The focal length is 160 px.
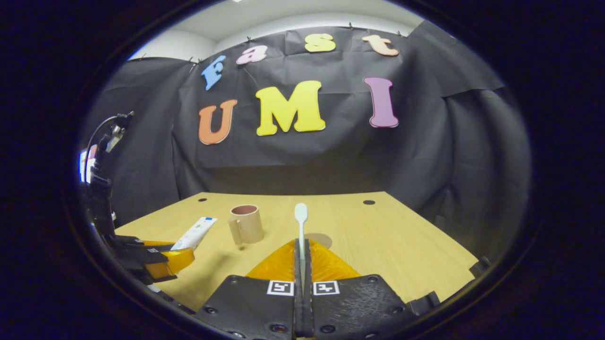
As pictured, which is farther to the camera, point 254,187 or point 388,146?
point 254,187

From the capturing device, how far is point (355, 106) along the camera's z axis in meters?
0.646

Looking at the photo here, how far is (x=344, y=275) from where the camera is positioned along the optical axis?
0.073m

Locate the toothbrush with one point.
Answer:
[300, 222]

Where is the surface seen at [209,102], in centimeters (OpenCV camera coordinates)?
(-65.8, -55.0, 82.6)

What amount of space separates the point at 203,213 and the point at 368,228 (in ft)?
2.045

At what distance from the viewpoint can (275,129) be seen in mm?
761

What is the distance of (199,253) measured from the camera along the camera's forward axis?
0.841 feet

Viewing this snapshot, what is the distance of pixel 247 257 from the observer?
0.273 metres

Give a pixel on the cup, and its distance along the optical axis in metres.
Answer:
(246, 224), 0.322 metres

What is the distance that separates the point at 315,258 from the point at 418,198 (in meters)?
0.830

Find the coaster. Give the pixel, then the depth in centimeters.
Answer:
[321, 239], 35.6 centimeters

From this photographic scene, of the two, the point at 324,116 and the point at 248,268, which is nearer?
the point at 248,268

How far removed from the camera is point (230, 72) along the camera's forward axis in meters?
0.777

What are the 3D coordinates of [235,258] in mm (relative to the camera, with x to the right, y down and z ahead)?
(-152, 226, 265)

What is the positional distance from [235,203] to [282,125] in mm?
504

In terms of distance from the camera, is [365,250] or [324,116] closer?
[365,250]

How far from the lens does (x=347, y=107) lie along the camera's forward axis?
2.164 ft

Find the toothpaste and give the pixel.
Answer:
(194, 233)

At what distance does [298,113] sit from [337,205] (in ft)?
1.758

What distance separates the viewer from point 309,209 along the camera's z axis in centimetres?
58.2
